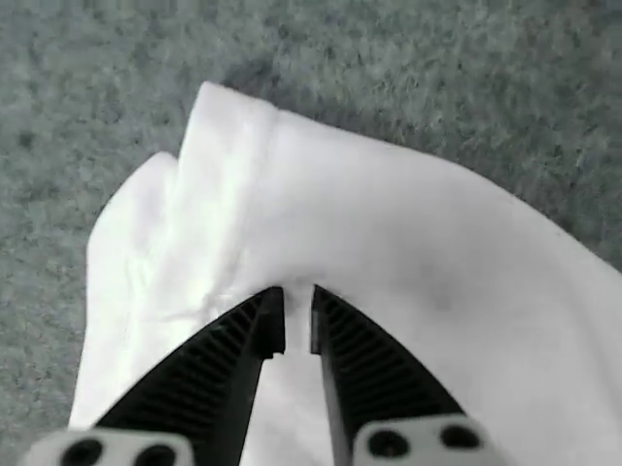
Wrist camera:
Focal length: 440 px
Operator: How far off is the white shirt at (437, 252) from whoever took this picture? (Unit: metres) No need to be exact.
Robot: 0.13
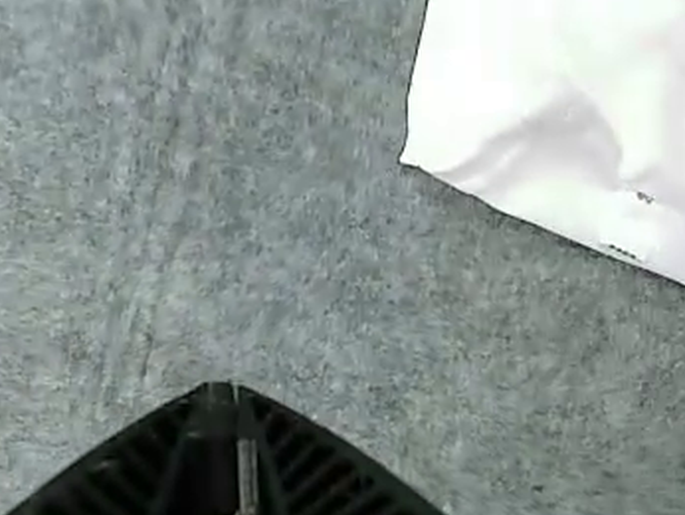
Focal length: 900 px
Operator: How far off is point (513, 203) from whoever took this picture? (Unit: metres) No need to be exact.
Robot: 0.24
